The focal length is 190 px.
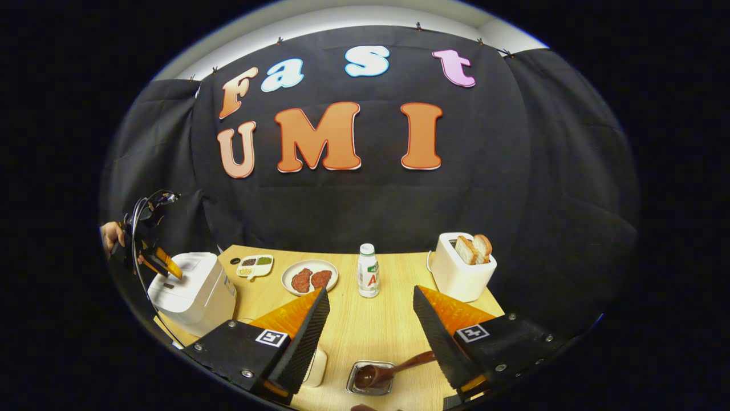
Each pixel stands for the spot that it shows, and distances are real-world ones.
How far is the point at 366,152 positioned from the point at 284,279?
0.608 metres

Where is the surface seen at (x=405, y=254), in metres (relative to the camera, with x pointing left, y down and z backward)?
(-0.162, 0.211, -0.724)

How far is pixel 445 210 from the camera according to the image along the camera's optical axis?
0.730 metres

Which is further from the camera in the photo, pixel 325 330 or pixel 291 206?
pixel 291 206

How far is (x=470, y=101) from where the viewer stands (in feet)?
1.817

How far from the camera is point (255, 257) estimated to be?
2.284 feet

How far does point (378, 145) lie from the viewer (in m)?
0.657

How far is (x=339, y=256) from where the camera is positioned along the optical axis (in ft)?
2.437

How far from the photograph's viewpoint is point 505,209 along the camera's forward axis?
27.15 inches

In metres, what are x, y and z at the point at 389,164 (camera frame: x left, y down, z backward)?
(-0.090, -0.196, -0.681)

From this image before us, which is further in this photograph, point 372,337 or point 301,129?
point 301,129

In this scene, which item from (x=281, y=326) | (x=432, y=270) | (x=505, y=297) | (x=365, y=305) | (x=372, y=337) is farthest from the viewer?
(x=505, y=297)

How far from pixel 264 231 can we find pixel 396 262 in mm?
657

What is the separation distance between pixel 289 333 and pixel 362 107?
744 mm

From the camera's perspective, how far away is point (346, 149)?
2.201ft

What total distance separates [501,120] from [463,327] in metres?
0.907

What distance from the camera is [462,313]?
88 millimetres

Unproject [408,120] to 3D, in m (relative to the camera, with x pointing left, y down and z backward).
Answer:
(-0.164, -0.384, -0.614)

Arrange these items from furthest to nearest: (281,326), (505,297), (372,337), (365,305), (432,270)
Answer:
1. (505,297)
2. (432,270)
3. (365,305)
4. (372,337)
5. (281,326)

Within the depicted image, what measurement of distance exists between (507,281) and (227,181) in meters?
1.560

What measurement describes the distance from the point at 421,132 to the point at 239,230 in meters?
1.039

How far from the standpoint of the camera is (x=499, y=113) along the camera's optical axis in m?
0.547

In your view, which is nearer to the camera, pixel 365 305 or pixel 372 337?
pixel 372 337
